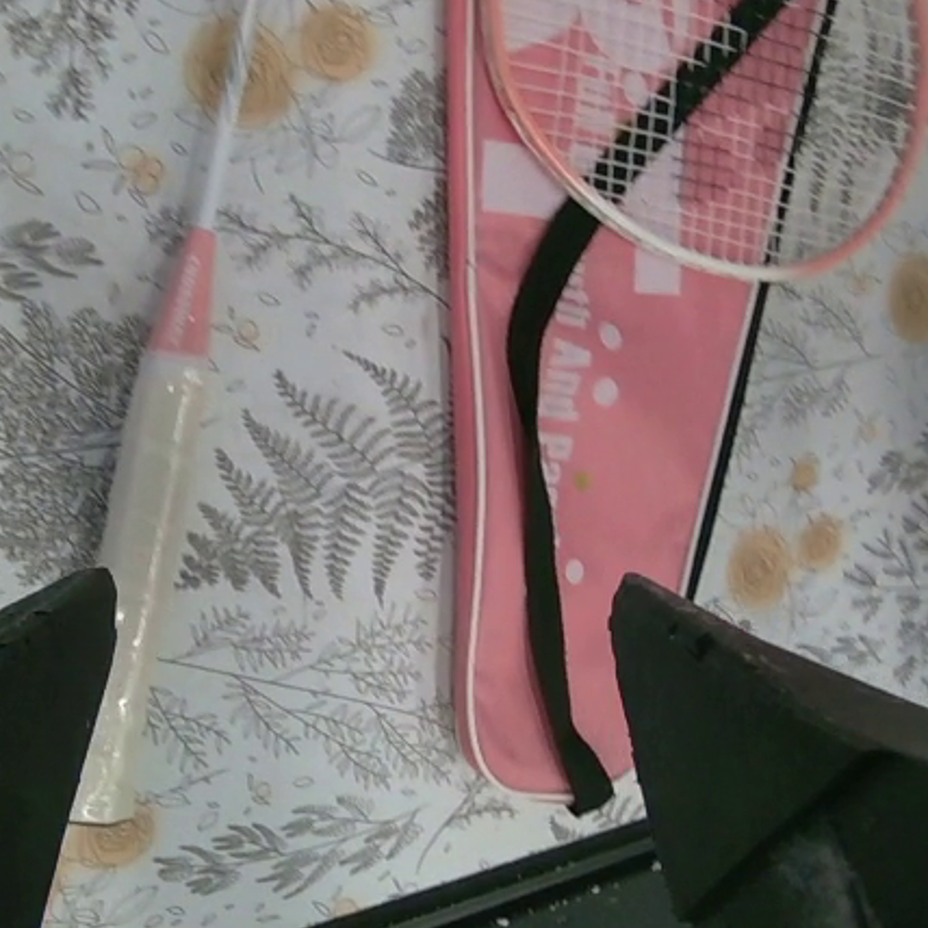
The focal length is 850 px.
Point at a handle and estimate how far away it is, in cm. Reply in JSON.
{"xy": [155, 467], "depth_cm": 28.6}
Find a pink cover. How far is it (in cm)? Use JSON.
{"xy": [647, 337], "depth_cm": 36.5}
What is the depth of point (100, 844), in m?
0.311
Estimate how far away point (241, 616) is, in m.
0.324
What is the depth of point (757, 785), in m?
0.092
